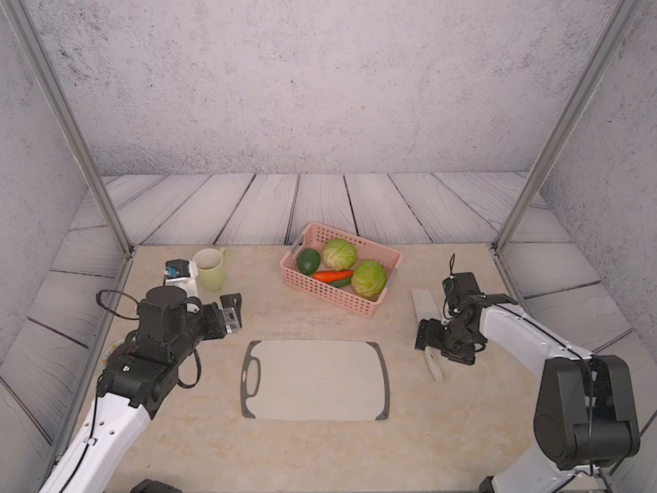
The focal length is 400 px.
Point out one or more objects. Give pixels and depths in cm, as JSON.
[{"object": "white ceramic knife", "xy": [425, 308], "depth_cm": 108.2}, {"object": "white grey-rimmed cutting board", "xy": [324, 380], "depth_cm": 95.2}, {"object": "dark green avocado", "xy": [308, 262], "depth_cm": 114.9}, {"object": "orange carrot", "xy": [324, 277], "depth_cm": 112.8}, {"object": "pink plastic basket", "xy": [313, 236], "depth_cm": 121.6}]
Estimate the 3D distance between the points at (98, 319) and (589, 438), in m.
1.109
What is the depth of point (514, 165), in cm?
105.7
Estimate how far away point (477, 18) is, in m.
0.804
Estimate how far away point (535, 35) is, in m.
0.827
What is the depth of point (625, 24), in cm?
78.3
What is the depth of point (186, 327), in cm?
58.9
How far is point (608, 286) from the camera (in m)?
0.851
